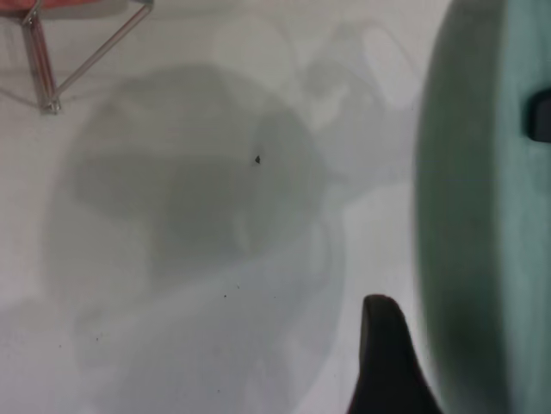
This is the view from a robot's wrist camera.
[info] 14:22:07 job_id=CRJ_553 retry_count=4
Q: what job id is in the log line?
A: the job id is CRJ_553.
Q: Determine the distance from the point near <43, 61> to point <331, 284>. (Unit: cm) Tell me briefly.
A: Straight-line distance, the point near <43, 61> to point <331, 284>: 21.2 cm.
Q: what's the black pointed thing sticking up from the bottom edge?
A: a gripper finger
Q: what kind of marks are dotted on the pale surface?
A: small dark specks
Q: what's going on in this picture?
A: a pale surface with soft shadows and a few dark specks, with a blurry green object close up on the right, a black gripper finger at the bottom, and part of a metal wire frame with something reddish at the top left.
